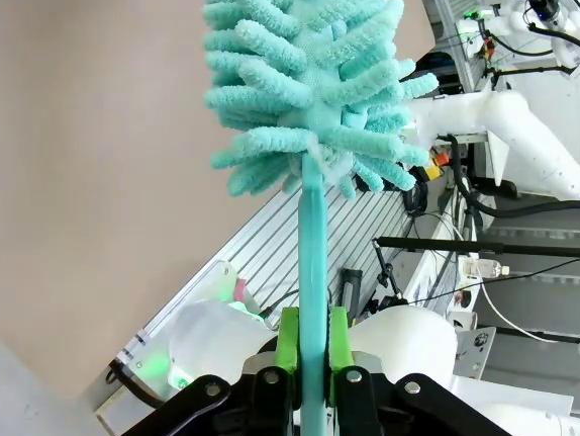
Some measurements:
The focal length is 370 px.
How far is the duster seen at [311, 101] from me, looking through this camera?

Relative to the camera, the duster seen at [311, 101] sits at a depth of 0.111 meters.

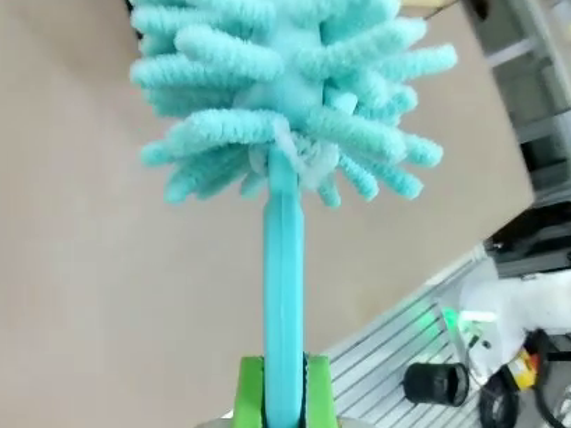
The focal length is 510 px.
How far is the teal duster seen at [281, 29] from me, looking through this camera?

Relative to the camera, the teal duster seen at [281, 29] sits at a depth of 0.106 meters.

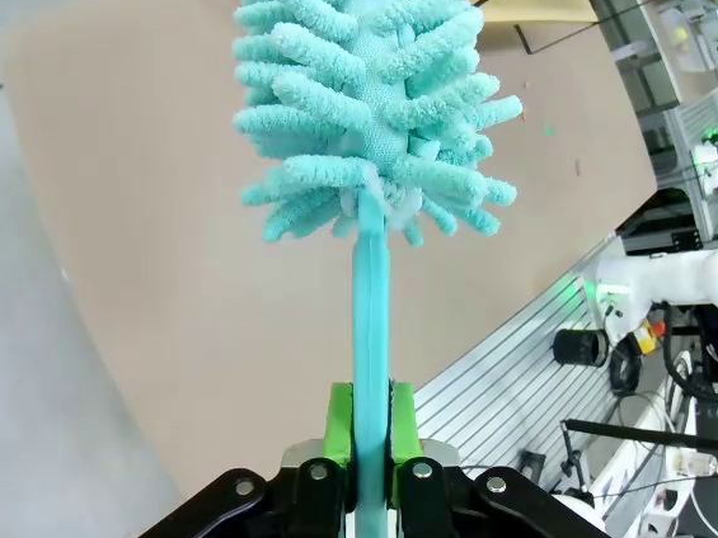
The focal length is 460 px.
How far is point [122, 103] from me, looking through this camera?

Relative to the camera, point [122, 103] sits at a depth of 0.415 meters.

